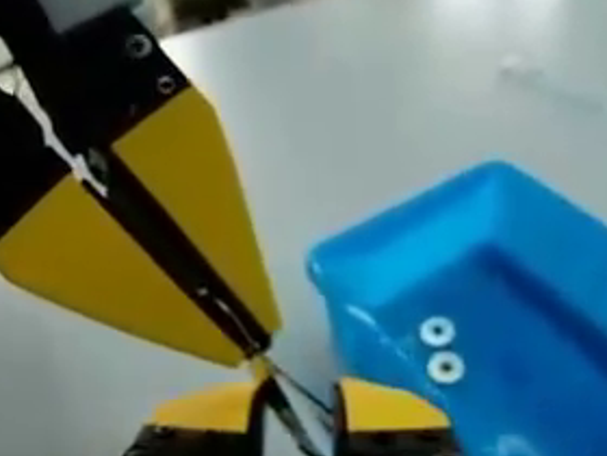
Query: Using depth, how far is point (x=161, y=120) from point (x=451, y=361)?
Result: Around 18.3 cm.
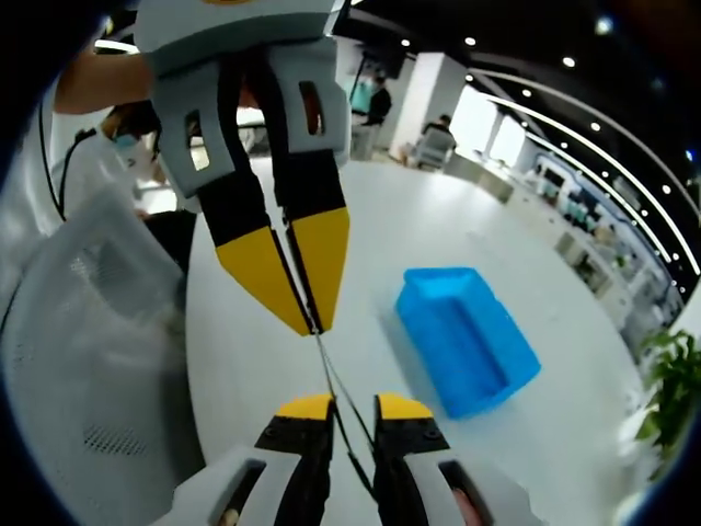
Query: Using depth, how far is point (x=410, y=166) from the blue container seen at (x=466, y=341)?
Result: Around 271.8 cm.
